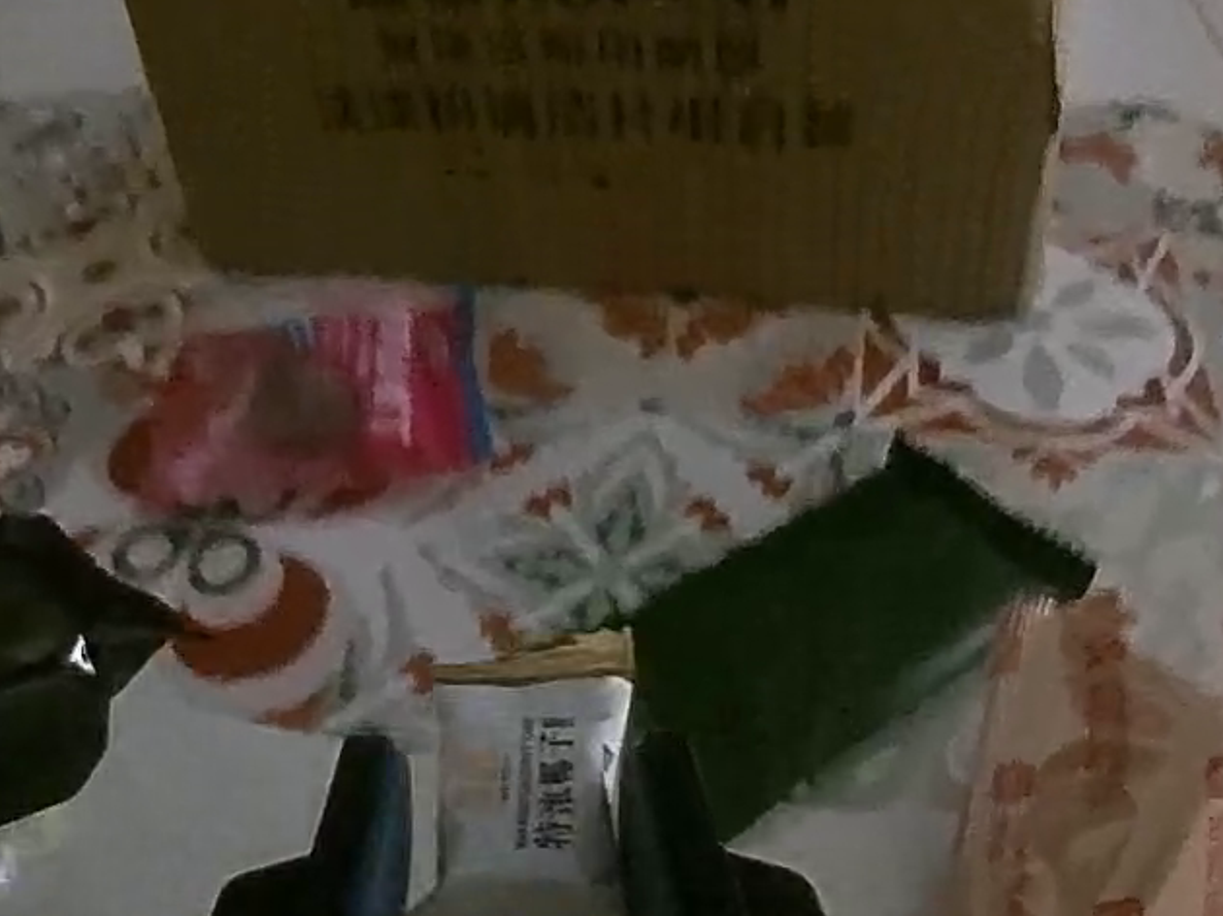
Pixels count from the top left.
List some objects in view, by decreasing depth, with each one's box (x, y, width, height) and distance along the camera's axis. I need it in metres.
pink snack packet: [122, 293, 369, 223], 0.256 m
dark green packet: [629, 439, 466, 401], 0.201 m

